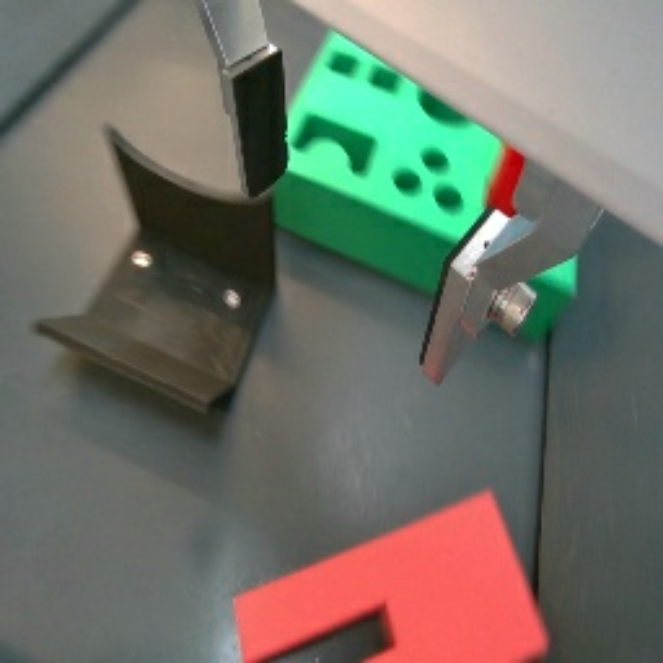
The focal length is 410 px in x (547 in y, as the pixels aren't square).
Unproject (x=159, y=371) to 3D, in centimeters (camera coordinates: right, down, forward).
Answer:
(-10.1, 1.8, 24.7)

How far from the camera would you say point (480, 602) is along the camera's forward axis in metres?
0.209

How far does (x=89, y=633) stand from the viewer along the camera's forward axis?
0.700ft

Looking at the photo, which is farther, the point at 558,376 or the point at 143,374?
the point at 558,376

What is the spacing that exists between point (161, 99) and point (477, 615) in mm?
423

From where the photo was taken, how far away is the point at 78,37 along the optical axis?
42.3 centimetres

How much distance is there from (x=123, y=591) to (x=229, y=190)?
0.245m

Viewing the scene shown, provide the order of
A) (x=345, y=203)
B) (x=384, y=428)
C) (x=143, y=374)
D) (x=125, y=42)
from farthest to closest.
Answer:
(x=125, y=42) > (x=345, y=203) > (x=384, y=428) > (x=143, y=374)

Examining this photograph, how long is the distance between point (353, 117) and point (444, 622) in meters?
0.276

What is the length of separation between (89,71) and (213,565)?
0.399 metres

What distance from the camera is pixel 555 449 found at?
26.0cm

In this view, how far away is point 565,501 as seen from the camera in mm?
240

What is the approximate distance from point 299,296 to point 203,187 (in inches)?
3.58

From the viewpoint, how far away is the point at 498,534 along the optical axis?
0.224 meters

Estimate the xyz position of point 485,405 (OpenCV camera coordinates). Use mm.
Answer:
(114, 39, 284)

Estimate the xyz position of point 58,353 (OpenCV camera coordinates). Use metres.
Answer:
(-0.186, 0.012, 0.280)

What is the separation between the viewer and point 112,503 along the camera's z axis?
0.241 meters

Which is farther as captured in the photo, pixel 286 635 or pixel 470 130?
pixel 470 130

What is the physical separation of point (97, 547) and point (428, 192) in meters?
0.277

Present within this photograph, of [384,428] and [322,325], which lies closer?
[384,428]

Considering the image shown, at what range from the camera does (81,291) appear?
302 millimetres

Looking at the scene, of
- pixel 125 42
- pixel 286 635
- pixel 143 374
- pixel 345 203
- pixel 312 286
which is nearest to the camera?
pixel 286 635

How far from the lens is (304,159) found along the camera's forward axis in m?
0.305
